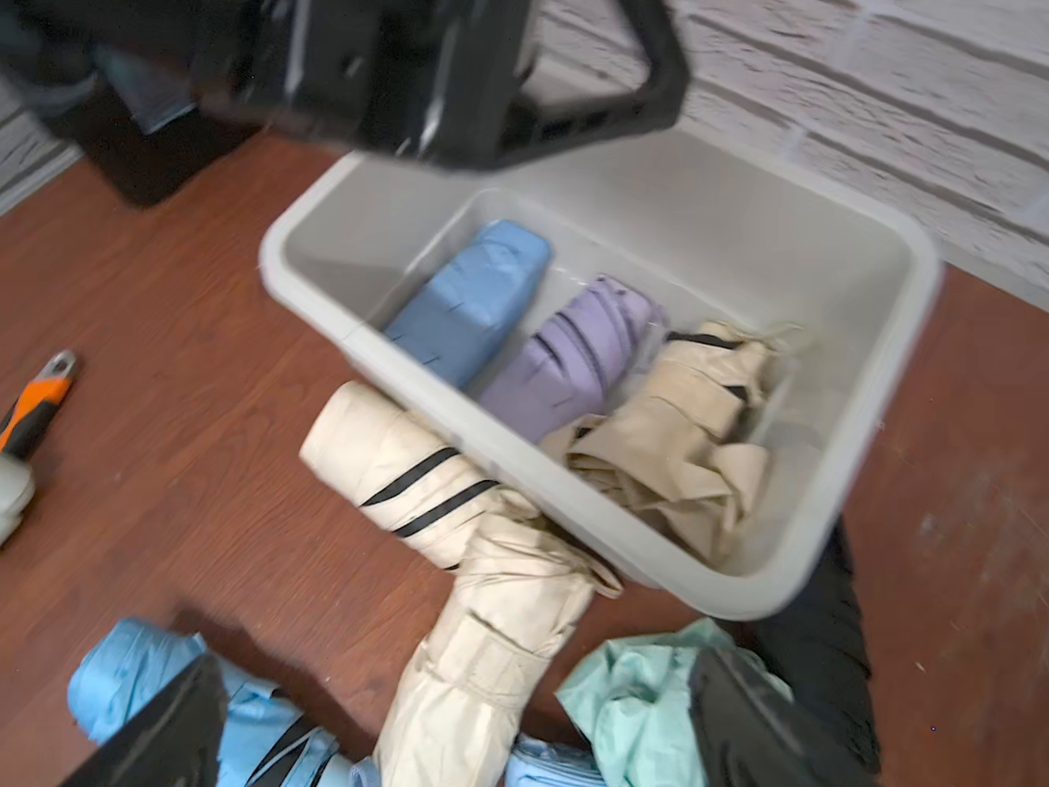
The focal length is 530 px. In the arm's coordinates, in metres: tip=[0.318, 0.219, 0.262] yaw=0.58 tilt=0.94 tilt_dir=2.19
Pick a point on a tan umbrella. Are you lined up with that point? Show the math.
Tan umbrella: pixel (490, 656)
Going straight down, the gripper lands at: (487, 677)
Error right in the picture ≈ 0.002 m
Error up in the picture ≈ 0.008 m
Picture right, in the arm's axes = (cos(yaw), sin(yaw)) = (cos(0.58), sin(0.58)) = (0.836, 0.548)
Picture up, in the arm's axes = (-sin(yaw), cos(yaw)) = (-0.548, 0.836)
Move = error right · picture right + error up · picture up = 0.002 · (0.836, 0.548) + 0.008 · (-0.548, 0.836) = (-0.003, 0.008) m
Target = tip + move = (0.318, 0.219) + (-0.003, 0.008) = (0.315, 0.227) m
Length of the move = √((-0.003)² + 0.008²) = 0.009 m
Lined up (within 0.02 m)? 0.009 < 0.02, so yes
